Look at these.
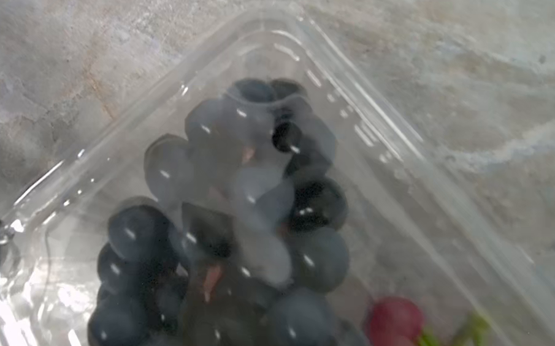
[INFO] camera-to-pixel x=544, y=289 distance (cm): 19.1
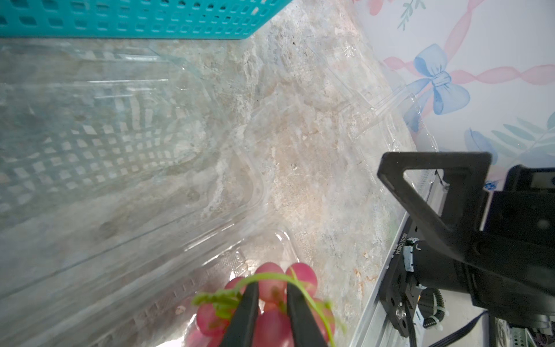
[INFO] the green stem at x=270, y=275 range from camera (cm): 9.8
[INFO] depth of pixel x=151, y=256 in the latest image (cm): 12.7
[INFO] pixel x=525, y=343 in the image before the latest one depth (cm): 18.8
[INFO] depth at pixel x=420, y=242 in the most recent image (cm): 29.4
